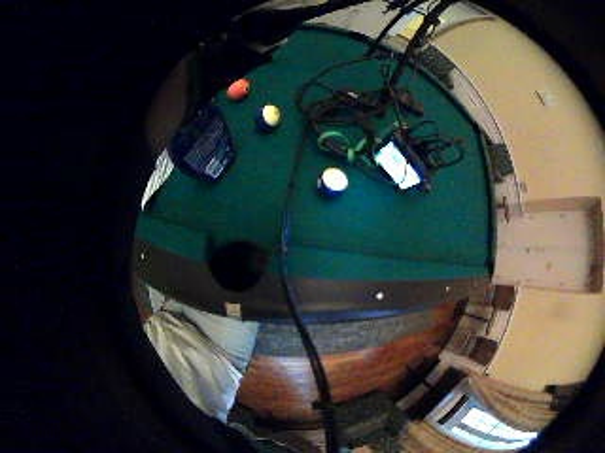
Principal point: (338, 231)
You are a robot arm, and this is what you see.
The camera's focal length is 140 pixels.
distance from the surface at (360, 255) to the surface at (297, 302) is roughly one hundred fifty-six millimetres
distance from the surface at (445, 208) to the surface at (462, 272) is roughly two hundred sixty-two millimetres
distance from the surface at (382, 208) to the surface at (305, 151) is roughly two hundred thirty-four millimetres
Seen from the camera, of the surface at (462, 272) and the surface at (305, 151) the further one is the surface at (462, 272).
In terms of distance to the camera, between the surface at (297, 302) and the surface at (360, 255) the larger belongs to the surface at (360, 255).
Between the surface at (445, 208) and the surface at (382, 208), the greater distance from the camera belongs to the surface at (445, 208).
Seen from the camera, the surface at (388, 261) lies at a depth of three hundred seventeen millimetres.
